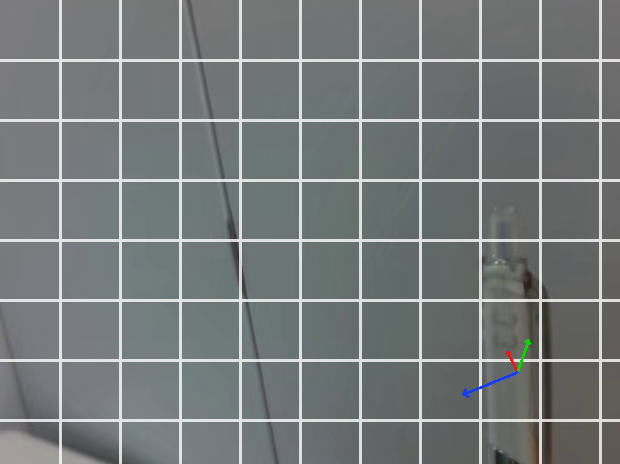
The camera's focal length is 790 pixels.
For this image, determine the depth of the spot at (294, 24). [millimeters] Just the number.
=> 382
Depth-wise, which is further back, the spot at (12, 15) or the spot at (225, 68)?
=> spot at (12, 15)
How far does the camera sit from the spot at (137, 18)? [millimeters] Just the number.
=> 472
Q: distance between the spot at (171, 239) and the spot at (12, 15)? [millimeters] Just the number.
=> 221
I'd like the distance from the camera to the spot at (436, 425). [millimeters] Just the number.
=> 386
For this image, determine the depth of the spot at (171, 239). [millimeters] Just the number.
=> 508
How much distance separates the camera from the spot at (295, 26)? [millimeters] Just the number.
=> 382
